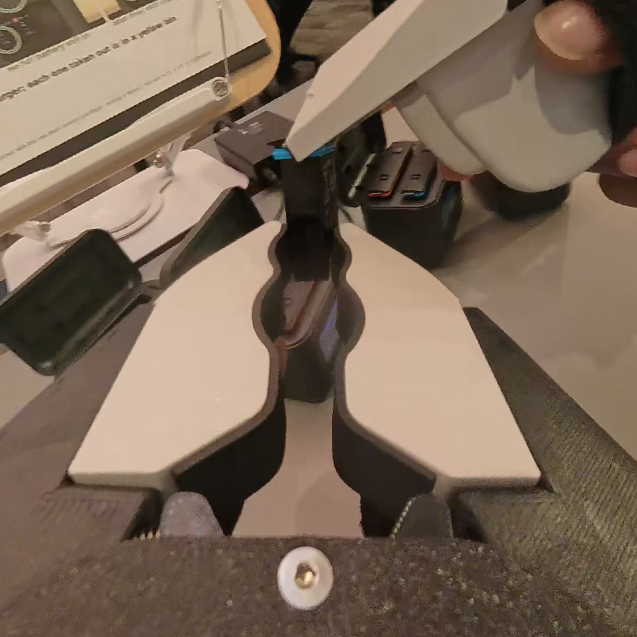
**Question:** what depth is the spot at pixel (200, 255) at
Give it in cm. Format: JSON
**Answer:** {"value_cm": 22.6}

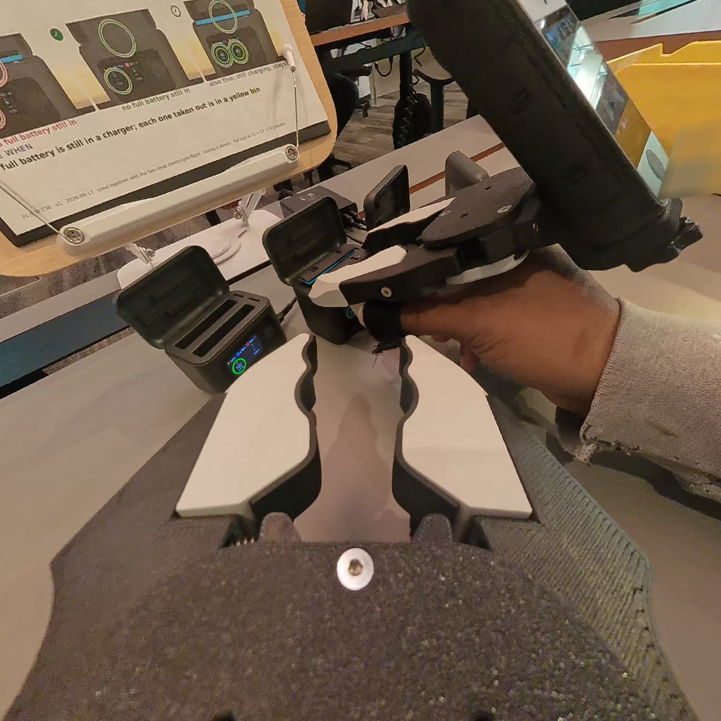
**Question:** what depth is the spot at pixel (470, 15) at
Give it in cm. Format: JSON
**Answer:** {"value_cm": 9.0}

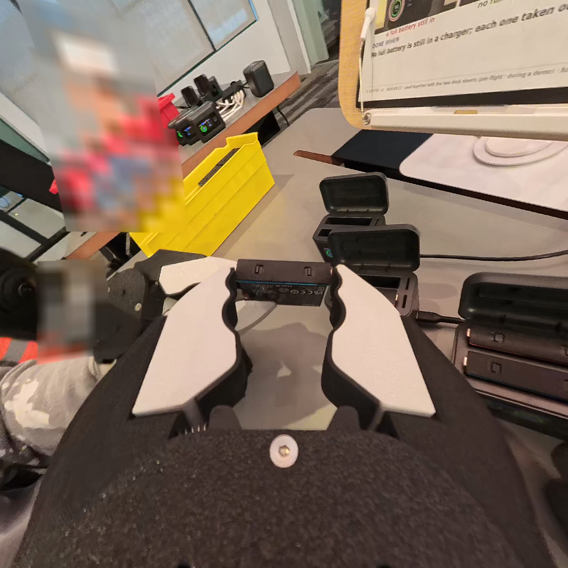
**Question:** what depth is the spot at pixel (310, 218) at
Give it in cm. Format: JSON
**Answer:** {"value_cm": 39.0}

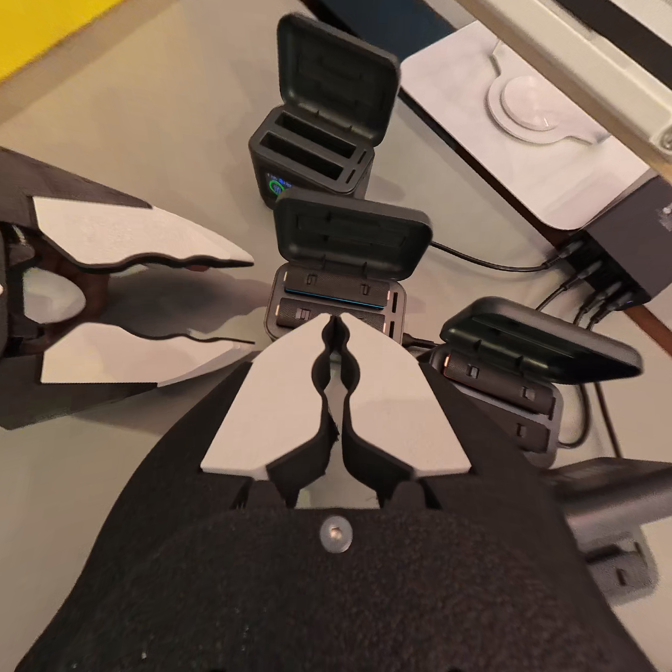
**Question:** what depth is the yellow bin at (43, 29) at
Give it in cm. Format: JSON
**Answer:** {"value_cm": 23.4}

